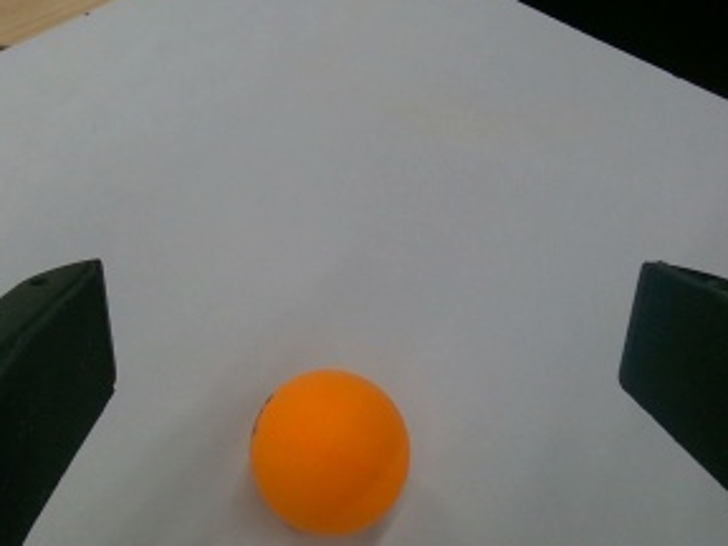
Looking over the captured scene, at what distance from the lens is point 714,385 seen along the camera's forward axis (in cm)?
8.4

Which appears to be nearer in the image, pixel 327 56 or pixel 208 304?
pixel 208 304

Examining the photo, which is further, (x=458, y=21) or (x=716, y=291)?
(x=458, y=21)

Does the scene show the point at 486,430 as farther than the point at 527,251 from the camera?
No

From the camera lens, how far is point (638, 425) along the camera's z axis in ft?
0.621

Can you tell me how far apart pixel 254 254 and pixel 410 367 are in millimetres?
67

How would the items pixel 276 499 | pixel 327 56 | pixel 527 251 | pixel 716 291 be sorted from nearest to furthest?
pixel 716 291
pixel 276 499
pixel 527 251
pixel 327 56

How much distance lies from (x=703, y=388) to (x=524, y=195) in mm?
164

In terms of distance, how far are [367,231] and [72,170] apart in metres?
0.114

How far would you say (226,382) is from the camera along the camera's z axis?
0.537 feet

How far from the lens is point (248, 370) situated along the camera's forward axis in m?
0.168

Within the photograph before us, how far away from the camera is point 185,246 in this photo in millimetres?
188

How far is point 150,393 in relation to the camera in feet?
0.513

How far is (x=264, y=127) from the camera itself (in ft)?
0.758

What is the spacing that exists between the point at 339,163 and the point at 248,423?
0.381 feet

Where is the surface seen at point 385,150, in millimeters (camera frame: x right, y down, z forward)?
(9, -53, 239)

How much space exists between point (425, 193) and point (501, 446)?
0.340ft

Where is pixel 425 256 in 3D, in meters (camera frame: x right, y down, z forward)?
(0.023, -0.006, 0.210)

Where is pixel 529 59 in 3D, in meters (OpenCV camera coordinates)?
(0.087, -0.114, 0.302)

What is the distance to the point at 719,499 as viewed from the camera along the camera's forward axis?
0.181 m

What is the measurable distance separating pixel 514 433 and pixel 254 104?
168 mm

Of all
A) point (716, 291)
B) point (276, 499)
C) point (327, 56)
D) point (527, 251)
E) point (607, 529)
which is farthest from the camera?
point (327, 56)

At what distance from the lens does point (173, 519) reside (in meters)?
0.139
